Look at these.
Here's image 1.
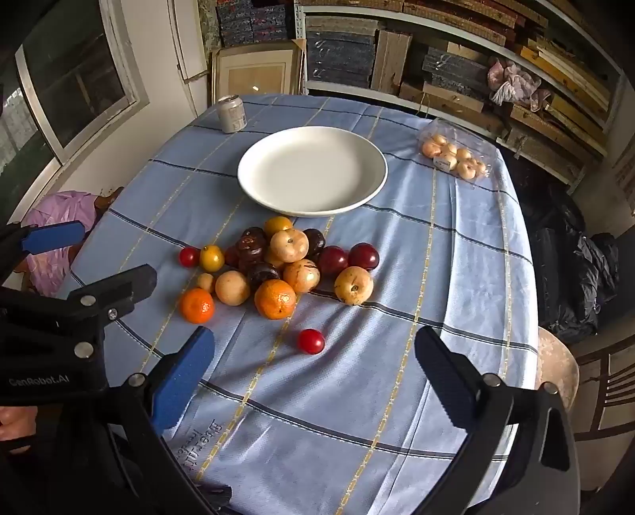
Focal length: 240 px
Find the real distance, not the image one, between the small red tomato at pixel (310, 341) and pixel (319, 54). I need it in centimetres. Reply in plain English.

About 148.5 cm, straight-line.

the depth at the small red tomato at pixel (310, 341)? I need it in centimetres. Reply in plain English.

The camera is 25.6 cm from the small red tomato at pixel (310, 341).

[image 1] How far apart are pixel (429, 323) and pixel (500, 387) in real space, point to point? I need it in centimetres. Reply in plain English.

About 23.9 cm, straight-line.

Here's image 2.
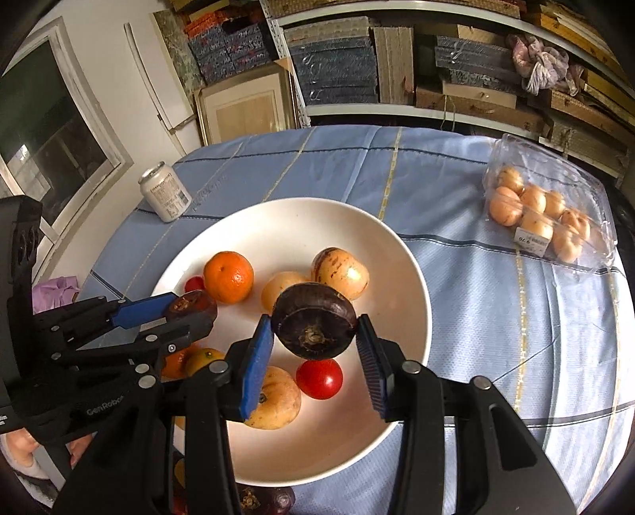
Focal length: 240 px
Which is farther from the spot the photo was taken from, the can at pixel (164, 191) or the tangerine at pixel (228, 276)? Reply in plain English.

The can is the farther one.

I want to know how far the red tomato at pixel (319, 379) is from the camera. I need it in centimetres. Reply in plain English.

13.8 cm, roughly.

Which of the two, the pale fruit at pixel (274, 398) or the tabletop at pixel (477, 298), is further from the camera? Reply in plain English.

I'd go with the tabletop.

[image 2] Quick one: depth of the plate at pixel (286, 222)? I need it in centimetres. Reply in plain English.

25.0 cm, roughly.

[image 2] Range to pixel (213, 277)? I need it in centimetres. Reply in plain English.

The depth is 19.3 cm.

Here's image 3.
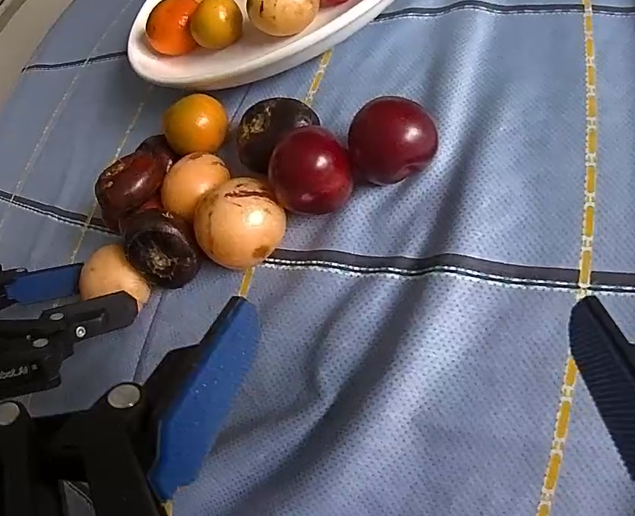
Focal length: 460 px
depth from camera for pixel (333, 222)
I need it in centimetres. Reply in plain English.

Pixel (333, 222) sits about 21.4 cm away.

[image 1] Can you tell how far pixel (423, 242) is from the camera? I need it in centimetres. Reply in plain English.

Estimated at 34.2 cm.

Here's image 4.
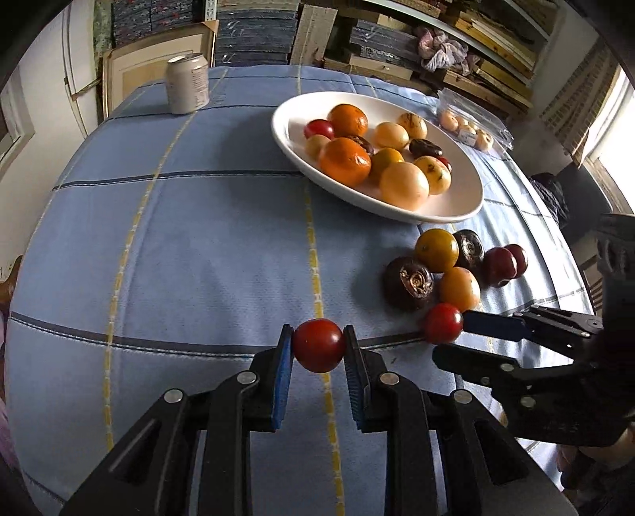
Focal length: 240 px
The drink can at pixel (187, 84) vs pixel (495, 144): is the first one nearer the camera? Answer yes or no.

yes

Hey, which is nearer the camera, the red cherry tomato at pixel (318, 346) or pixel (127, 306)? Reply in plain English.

Should be the red cherry tomato at pixel (318, 346).

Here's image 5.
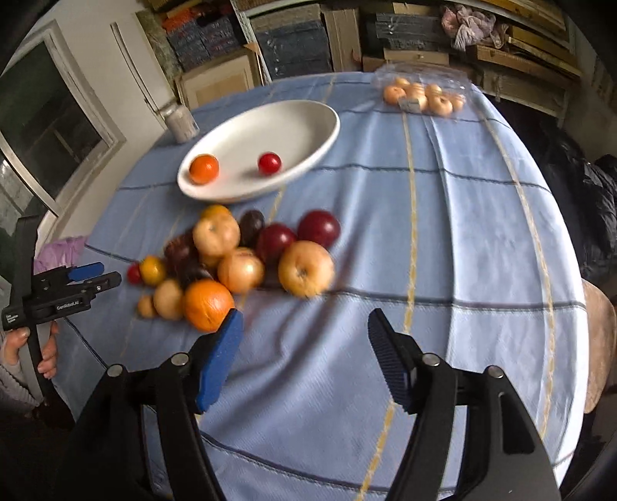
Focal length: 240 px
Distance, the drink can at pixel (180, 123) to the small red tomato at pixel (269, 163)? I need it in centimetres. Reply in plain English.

Roughly 33.8 cm.

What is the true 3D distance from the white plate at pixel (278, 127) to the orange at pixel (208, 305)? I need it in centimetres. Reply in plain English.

I'd say 32.2 cm.

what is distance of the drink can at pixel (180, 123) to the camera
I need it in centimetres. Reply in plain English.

Estimated at 42.5 cm.

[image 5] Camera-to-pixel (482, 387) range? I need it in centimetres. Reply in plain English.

5.5 cm, roughly.

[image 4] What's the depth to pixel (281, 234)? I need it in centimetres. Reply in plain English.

Its depth is about 18.9 cm.

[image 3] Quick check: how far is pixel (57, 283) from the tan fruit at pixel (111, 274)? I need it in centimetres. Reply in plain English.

5.6 cm

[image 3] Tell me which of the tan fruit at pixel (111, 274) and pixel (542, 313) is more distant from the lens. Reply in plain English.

The tan fruit at pixel (111, 274) is further.

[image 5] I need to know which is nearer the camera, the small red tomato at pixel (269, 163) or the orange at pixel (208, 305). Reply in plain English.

Should be the orange.

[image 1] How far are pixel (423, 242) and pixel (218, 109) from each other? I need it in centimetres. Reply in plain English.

Looks like 52.2 cm.

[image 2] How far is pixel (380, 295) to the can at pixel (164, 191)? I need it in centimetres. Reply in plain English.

approx 33.3 cm

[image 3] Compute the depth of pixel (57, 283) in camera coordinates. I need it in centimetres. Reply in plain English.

The depth is 25.1 cm.

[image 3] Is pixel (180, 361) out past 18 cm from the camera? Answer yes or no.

no

